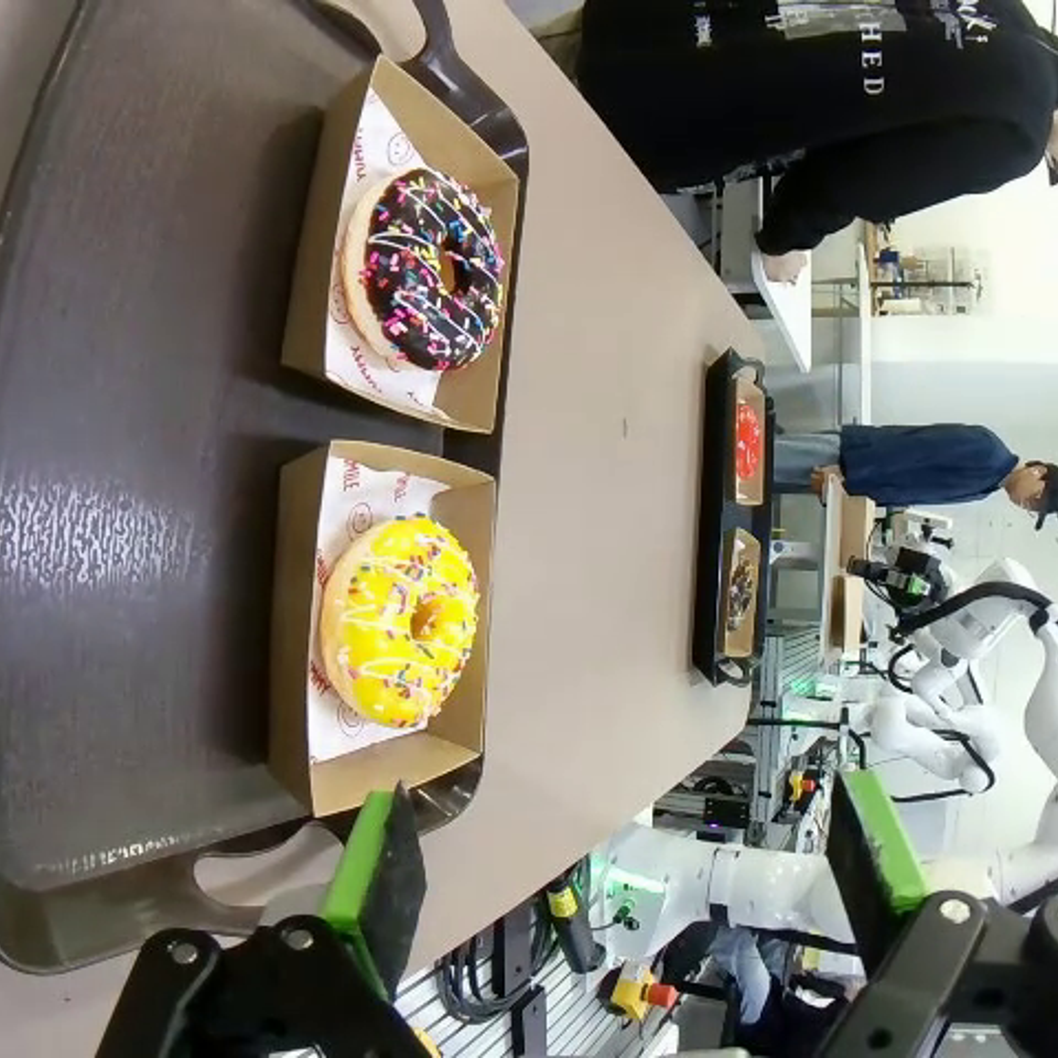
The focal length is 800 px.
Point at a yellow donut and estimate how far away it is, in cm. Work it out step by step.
Pixel: (400, 594)
Edge pixels: (398, 521), (398, 726)
Size in pixels = 726 - 521 = 205 px
Actual size ≈ 8.9 cm
Depth = focal length · actual size / size in pixels = 800 · 8.9 / 205 = 34.7 cm
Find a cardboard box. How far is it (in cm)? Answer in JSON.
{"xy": [336, 783], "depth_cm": 30.7}
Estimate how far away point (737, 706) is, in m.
1.097
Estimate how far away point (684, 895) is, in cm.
99.8
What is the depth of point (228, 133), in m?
0.250
